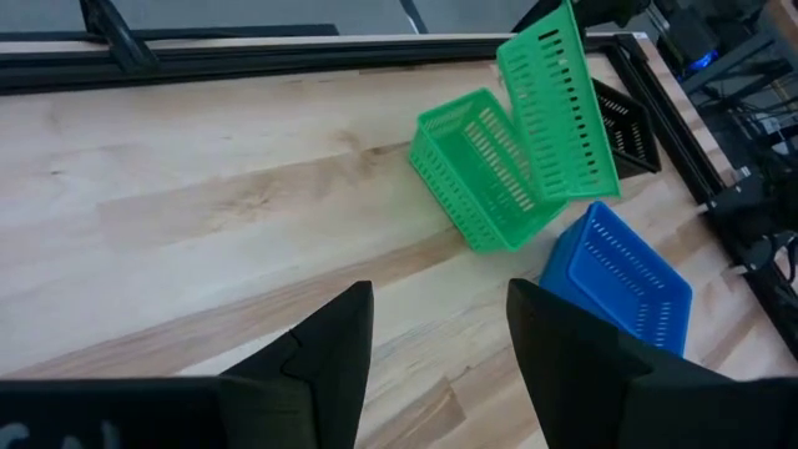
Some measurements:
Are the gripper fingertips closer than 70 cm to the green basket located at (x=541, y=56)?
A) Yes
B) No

A)

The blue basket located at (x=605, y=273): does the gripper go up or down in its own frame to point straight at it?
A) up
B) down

B)

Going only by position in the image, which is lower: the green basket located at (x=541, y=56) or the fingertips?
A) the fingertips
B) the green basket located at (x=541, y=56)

A)

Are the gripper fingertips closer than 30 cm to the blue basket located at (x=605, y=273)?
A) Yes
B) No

B)

